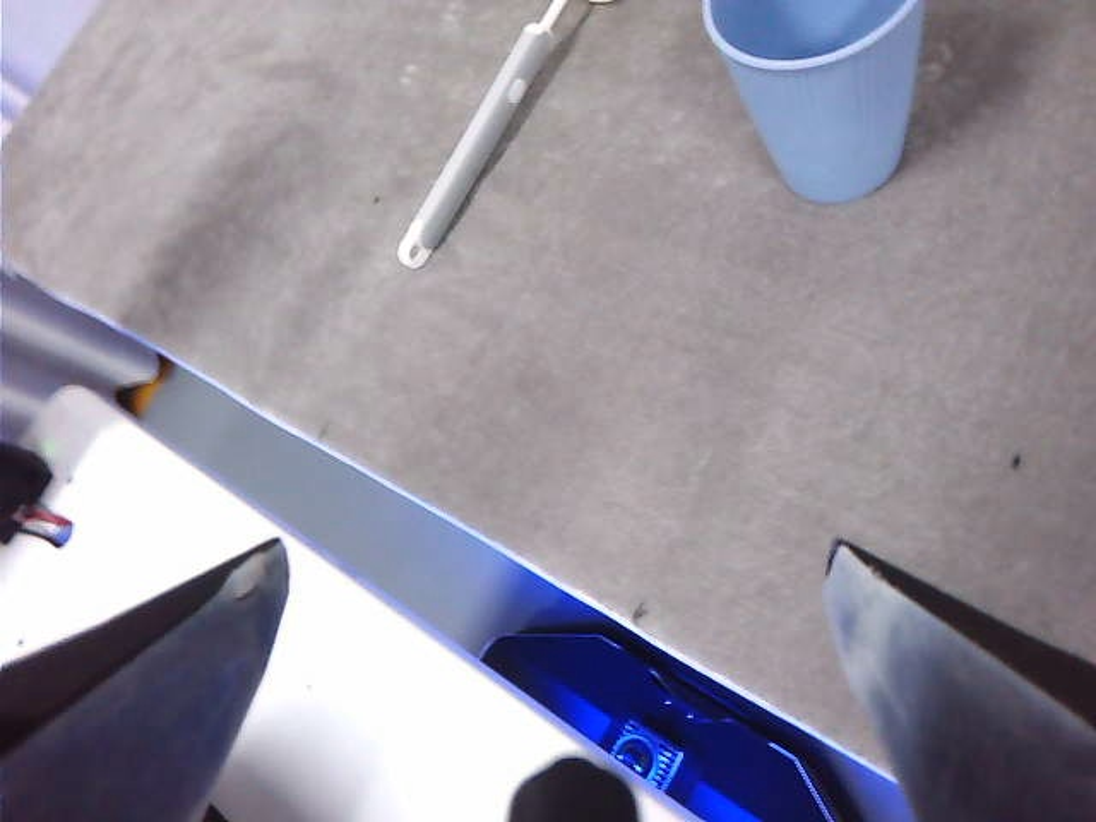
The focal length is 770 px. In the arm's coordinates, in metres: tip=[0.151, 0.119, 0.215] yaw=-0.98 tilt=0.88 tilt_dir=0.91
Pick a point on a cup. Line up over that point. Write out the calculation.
Cup: pixel (824, 69)
Where the gripper would land: (744, 687)
Gap right in the image ≈ 0.065 m
Gap up in the image ≈ 0.194 m
Image right, in the arm's axes = (cos(yaw), sin(yaw)) = (cos(-0.98), sin(-0.98)) = (0.557, -0.830)
Image up, in the arm's axes = (-sin(yaw), cos(yaw)) = (0.830, 0.557)
Move = gap right × image right + gap up × image up = 0.065 × (0.557, -0.830) + 0.194 × (0.830, 0.557) = (0.197, 0.054) m
Goal = tip + move = (0.151, 0.119) + (0.197, 0.054) = (0.348, 0.173) m
Length of the move = √(0.197² + 0.054²) = 0.204 m
Lined up before moving (within 0.02 m)? 0.204 ≥ 0.02, so no
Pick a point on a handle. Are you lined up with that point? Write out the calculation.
Handle: pixel (466, 163)
Where the gripper would land: (744, 687)
Gap right in the image ≈ -0.131 m
Gap up in the image ≈ 0.297 m
Image right, in the arm's axes = (cos(yaw), sin(yaw)) = (cos(-0.98), sin(-0.98)) = (0.557, -0.830)
Image up, in the arm's axes = (-sin(yaw), cos(yaw)) = (0.830, 0.557)
Move = gap right × image right + gap up × image up = -0.131 × (0.557, -0.830) + 0.297 × (0.830, 0.557) = (0.174, 0.274) m
Goal = tip + move = (0.151, 0.119) + (0.174, 0.274) = (0.325, 0.393) m
Length of the move = √(0.174² + 0.274²) = 0.325 m
Lined up (within 0.02 m)? 0.325 ≥ 0.02, so no
